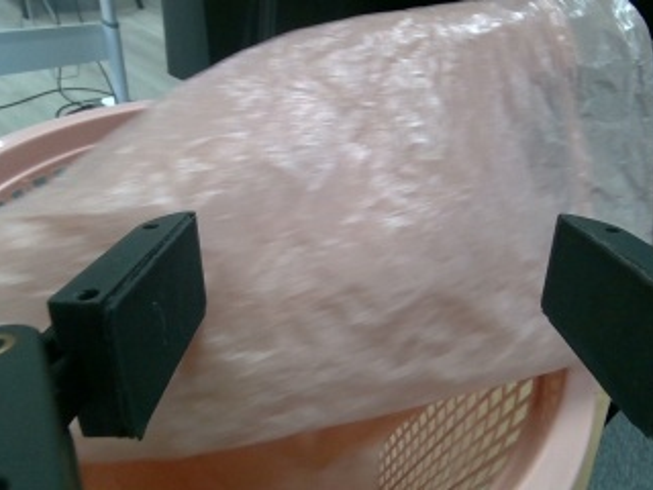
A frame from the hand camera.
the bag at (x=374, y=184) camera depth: 0.146 m.
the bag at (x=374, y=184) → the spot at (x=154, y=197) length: 0.068 m.
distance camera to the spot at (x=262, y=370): 0.131 m.
